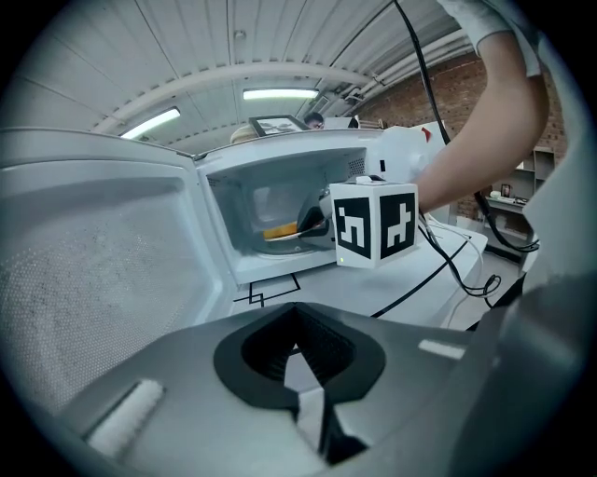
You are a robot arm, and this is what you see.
Query: Farther one, pixel [413, 306] or pixel [349, 225]?
(A) pixel [413, 306] (B) pixel [349, 225]
Result: A
Query: Distance of pixel [200, 320] from the lens?
(A) 28.4 centimeters (B) 6.4 centimeters (C) 3.1 centimeters (D) 13.5 centimeters
Result: D
Query: Estimate how far from the lens pixel [298, 114] is.
(A) 517.3 centimeters (B) 279.7 centimeters (C) 151.3 centimeters (D) 81.8 centimeters
Result: B
Query: Tell me the distance between the camera and pixel [279, 207].
(A) 74.4 centimeters (B) 49.8 centimeters (C) 22.2 centimeters (D) 33.3 centimeters
Result: B
Query: Guess how far pixel [213, 258] is from the lens.
(A) 40.3 centimeters (B) 19.3 centimeters
Result: B
Query: what's the real distance pixel [279, 207] to pixel [213, 258]
(A) 34.1 centimeters (B) 56.0 centimeters (C) 20.8 centimeters (D) 91.9 centimeters
Result: A
